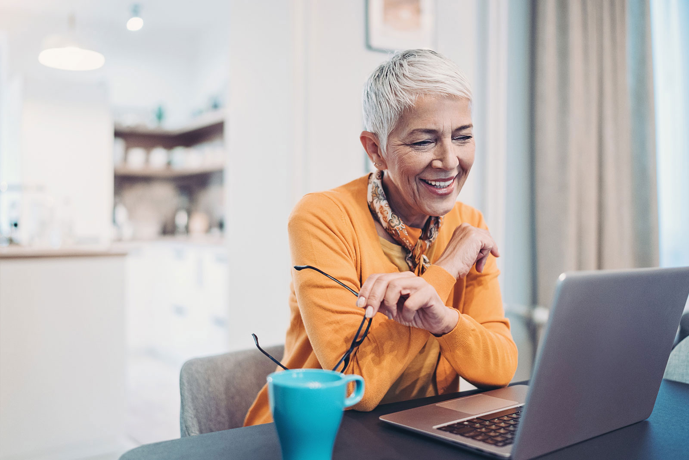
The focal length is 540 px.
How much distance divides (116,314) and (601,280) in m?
2.61

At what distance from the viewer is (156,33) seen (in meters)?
5.34

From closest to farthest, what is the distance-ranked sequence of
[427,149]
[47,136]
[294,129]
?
[427,149] → [294,129] → [47,136]

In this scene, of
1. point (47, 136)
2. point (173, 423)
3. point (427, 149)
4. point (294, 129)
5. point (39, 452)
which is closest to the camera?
point (427, 149)

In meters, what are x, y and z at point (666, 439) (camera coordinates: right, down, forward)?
(0.43, 0.28, 0.72)

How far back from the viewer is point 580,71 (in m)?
2.37

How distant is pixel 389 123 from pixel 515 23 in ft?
5.84

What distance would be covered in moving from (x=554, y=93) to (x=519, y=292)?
36.5 inches

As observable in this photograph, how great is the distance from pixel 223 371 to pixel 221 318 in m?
2.77

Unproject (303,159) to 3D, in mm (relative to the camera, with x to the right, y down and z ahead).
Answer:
(-160, -275, 2100)

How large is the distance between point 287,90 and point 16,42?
4.08 metres

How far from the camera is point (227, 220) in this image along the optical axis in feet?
7.74

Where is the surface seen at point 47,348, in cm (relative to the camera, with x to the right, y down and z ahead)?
(-139, 55, 252)

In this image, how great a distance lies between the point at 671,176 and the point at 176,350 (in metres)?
3.79

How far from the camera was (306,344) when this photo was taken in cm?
110

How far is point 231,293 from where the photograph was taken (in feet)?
7.39

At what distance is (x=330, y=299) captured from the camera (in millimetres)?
967

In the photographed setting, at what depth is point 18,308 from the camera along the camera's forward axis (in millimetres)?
2447

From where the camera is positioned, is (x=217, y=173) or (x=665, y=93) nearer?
(x=665, y=93)

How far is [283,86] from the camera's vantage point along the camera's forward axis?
7.04 ft

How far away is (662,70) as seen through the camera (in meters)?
2.35

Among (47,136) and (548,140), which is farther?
(47,136)

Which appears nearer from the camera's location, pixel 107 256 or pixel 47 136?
pixel 107 256
